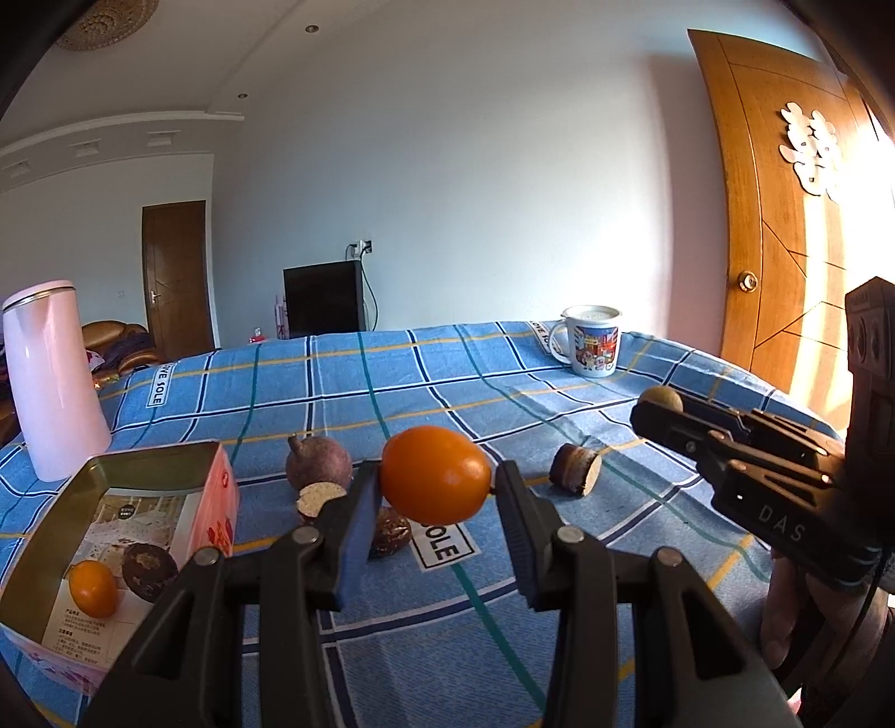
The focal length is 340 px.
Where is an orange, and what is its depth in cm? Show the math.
Position in the image: (433, 474)
Edge pixels: (380, 468), (490, 483)
Apparent size = √((490 − 380)² + (483 − 468)²) = 111 px
Real size ≈ 3.7 cm
Distance = focal length × real size / apparent size = 340 × 3.7 / 111 = 11.3 cm
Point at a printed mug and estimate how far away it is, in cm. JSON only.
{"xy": [592, 332], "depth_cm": 46.0}
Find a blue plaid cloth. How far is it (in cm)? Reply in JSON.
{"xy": [430, 648], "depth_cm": 12.4}
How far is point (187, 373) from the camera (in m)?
0.395
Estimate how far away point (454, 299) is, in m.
1.512
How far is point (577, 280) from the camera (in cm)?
115.1
